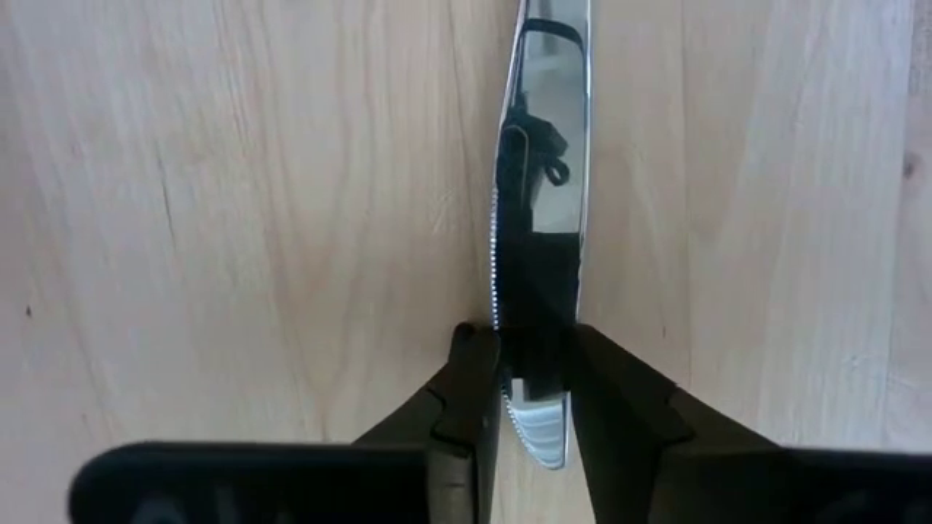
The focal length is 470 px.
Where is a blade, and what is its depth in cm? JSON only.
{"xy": [542, 162], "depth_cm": 8.1}
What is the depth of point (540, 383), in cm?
9.0
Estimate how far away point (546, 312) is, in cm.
8.7
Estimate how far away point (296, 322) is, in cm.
9.3
